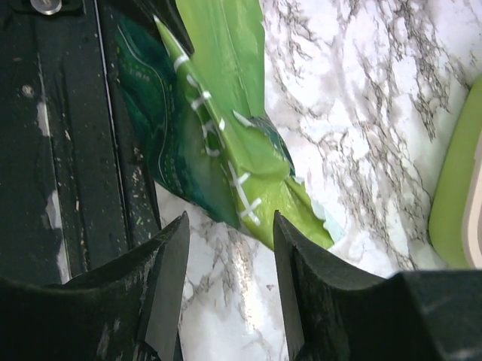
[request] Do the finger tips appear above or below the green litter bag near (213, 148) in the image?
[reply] below
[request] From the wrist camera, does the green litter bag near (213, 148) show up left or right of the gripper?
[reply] left
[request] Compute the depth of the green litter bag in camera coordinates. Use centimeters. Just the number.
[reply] 17.7
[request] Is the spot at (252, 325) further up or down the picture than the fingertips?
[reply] down
